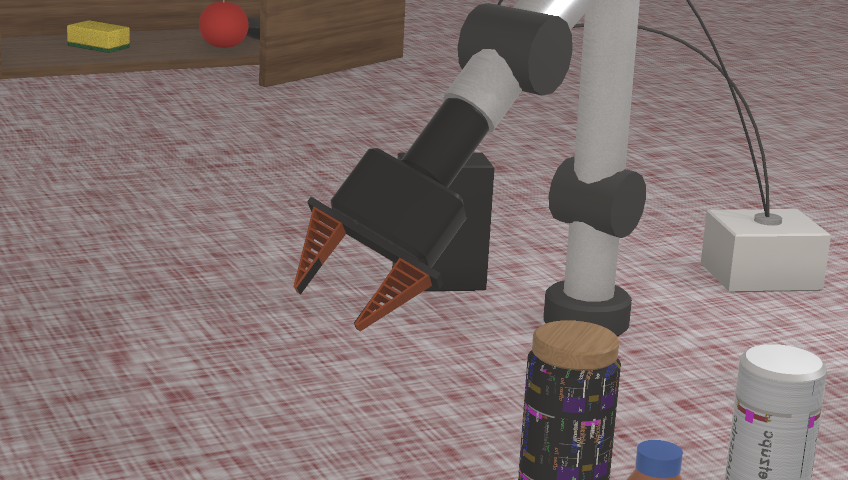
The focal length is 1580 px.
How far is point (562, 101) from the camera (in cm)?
247.7
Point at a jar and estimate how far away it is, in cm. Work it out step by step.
Location: (570, 402)
Opposite edges: (524, 398), (616, 405)
Span in the image = √((616 − 524)² + (405 − 398)²) = 92 px
Actual span ≈ 6.8 cm
Depth = focal length × actual span ÷ span in the image = 1580 × 6.8 ÷ 92 = 116.8 cm
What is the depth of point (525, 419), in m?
1.186
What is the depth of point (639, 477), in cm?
103.6
